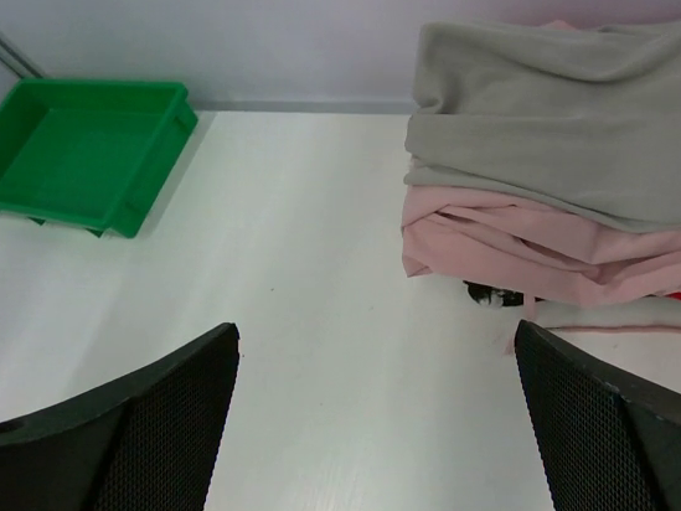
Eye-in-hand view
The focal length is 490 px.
### How far is it, along the gripper's heading, from the fingertips to the fabric at (x=635, y=128)?
9.6 inches.

### How far left or right of the fingertips is the fabric at (x=635, y=128)?
Right: 8.0 inches.

